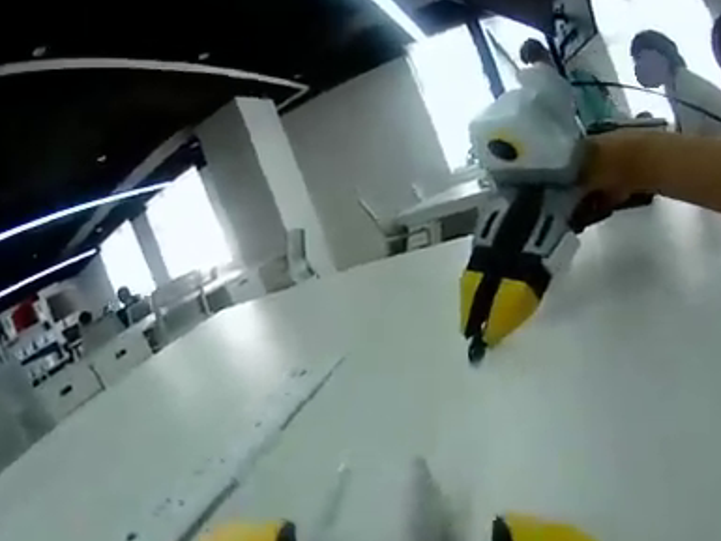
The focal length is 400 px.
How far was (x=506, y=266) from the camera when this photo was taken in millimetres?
274

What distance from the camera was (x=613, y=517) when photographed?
93 mm

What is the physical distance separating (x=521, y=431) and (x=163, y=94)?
4252 mm

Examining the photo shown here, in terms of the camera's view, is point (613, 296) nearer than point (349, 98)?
Yes

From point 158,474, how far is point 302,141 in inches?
204.55

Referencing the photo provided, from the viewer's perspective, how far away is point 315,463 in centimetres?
19.6

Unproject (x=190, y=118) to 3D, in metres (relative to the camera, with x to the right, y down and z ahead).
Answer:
(-2.010, -1.866, 4.160)

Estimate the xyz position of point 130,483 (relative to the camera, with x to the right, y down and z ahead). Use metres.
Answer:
(-0.185, 0.156, 0.237)

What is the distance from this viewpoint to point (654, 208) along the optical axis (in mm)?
462

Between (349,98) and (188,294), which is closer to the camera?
(188,294)

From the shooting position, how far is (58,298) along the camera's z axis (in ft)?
14.437

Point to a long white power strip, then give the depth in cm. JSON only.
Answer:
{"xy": [206, 482], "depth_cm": 20.6}

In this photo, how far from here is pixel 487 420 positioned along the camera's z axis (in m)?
0.180

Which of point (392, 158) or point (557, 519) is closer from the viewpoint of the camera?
point (557, 519)

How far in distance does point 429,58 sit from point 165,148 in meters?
3.398

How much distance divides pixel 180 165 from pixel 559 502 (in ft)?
19.340

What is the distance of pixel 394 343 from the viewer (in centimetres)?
33.1

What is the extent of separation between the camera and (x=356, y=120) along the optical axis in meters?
4.706
